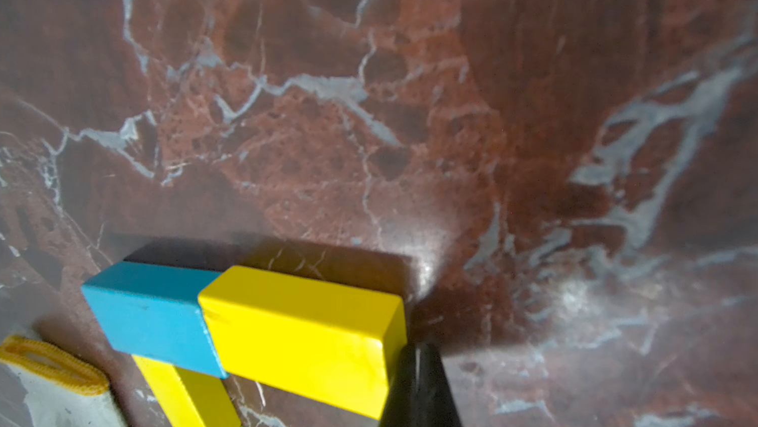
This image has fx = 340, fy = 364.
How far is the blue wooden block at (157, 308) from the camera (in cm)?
11.8
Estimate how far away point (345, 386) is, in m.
0.092
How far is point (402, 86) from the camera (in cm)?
7.4
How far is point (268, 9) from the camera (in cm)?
7.7
